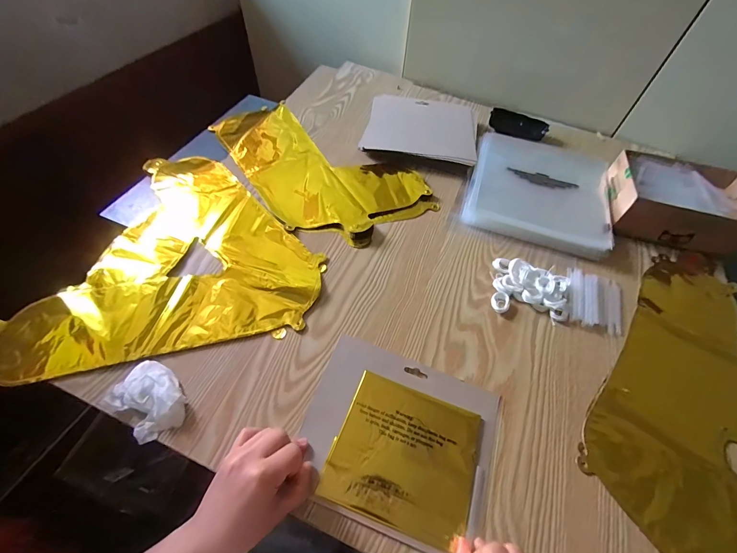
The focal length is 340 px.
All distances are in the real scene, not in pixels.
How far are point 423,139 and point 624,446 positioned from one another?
55.0cm

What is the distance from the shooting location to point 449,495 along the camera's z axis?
327 mm

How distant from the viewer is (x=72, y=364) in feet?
1.286

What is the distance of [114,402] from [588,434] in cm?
50.6

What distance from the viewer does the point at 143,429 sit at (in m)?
0.347

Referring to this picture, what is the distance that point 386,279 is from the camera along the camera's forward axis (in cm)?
47.4

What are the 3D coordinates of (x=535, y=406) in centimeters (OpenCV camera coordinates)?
(18.8, 14.6, 38.4)

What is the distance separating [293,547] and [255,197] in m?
0.490

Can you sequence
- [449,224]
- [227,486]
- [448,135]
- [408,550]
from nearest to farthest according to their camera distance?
[227,486] → [408,550] → [449,224] → [448,135]

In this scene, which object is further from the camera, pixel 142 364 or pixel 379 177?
pixel 379 177

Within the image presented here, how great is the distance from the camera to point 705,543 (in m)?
0.323

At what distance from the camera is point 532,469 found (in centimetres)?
34.7

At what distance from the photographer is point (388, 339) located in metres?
0.421

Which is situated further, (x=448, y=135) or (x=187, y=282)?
(x=448, y=135)

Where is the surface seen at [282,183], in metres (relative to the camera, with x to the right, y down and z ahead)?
(-0.144, -0.155, 0.568)

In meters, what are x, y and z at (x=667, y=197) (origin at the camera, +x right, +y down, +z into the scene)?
(0.445, -0.117, 0.509)

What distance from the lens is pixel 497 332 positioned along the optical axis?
1.425 ft

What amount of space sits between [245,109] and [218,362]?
0.540m

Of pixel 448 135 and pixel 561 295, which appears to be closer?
pixel 561 295

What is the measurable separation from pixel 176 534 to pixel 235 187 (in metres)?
0.453

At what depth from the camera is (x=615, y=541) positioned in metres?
0.319

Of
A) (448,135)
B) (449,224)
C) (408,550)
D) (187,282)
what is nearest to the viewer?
(408,550)

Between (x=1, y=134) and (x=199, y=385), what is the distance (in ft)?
2.544
